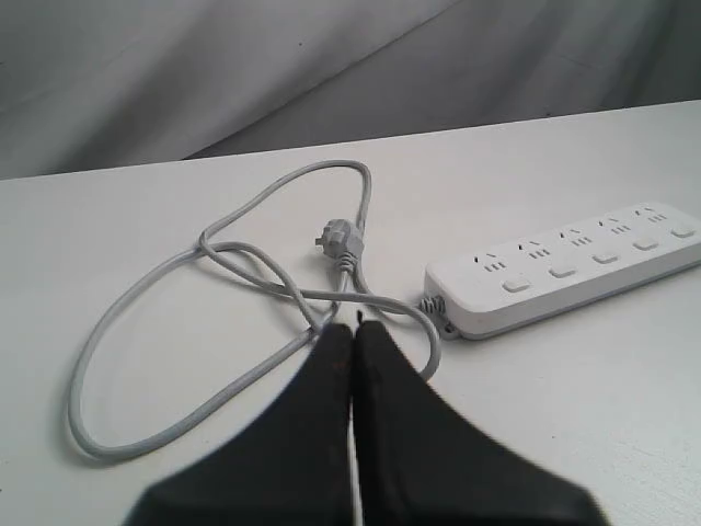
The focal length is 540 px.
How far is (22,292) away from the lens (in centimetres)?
45.1

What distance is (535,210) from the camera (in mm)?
531

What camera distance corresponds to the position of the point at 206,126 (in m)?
0.864

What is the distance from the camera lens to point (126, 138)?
83.1 cm

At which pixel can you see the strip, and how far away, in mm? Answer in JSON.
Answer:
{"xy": [570, 269], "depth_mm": 395}

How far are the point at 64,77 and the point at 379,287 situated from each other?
1.949ft

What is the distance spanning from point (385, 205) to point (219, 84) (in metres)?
0.424

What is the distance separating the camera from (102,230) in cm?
53.0

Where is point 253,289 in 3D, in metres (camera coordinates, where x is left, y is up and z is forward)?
(0.077, -0.042, 0.440)

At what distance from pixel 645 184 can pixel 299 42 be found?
535 millimetres

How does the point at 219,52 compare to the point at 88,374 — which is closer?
the point at 88,374

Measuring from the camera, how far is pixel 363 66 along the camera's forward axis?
89.9 cm

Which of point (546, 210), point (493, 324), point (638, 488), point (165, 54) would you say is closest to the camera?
point (638, 488)

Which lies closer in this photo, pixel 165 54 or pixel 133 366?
pixel 133 366

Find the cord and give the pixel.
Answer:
(263, 275)

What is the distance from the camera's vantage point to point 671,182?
1.877 ft

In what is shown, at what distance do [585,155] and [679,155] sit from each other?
105 millimetres

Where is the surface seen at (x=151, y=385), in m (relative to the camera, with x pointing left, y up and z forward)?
(0.130, -0.097, 0.360)

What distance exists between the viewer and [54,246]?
20.06 inches
